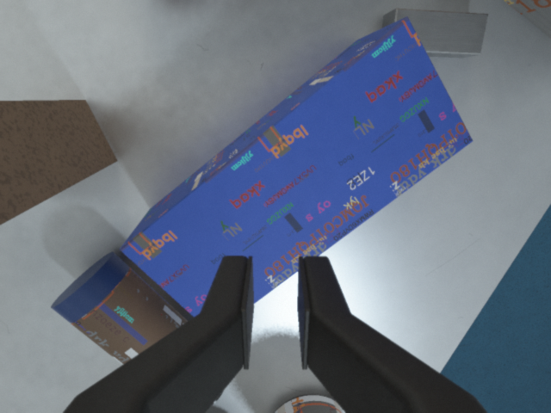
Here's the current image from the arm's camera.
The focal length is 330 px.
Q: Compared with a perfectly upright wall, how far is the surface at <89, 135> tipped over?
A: ~0 degrees
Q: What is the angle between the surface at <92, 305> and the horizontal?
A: ~16 degrees
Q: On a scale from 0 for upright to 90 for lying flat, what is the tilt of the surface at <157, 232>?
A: ~90 degrees
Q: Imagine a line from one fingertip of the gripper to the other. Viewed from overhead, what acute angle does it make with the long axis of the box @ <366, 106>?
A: ~38 degrees
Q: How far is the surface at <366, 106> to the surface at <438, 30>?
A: ~9 cm
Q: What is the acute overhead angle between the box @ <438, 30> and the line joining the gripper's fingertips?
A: ~1 degree
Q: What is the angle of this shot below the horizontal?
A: ~71 degrees
